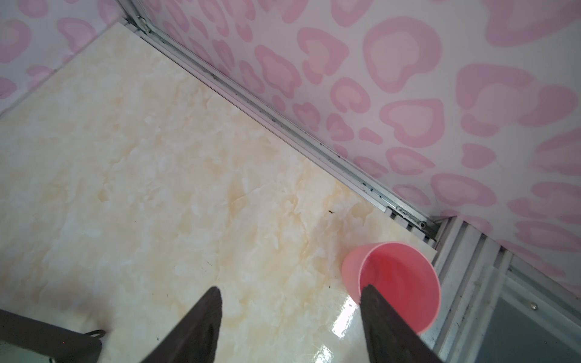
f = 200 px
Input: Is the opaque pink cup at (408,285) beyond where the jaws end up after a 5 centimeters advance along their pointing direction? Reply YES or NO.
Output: YES
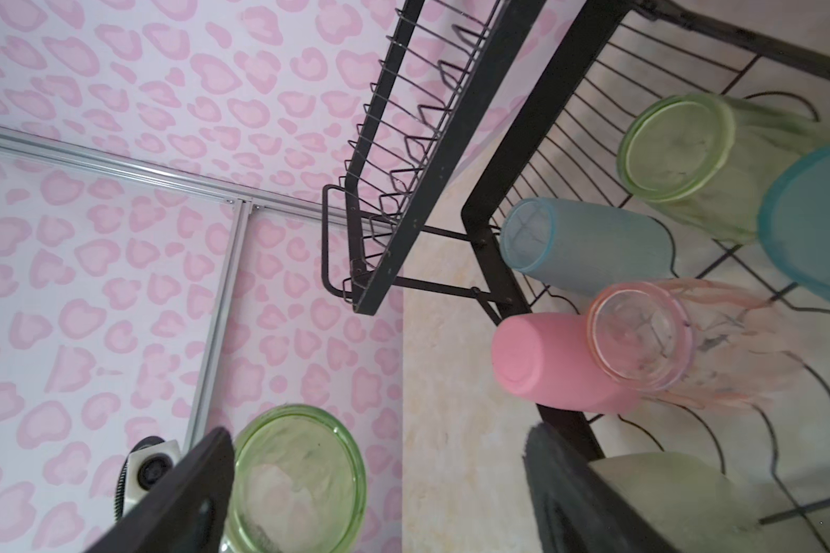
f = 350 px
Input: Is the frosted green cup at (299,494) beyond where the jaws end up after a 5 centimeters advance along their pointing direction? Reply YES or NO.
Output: NO
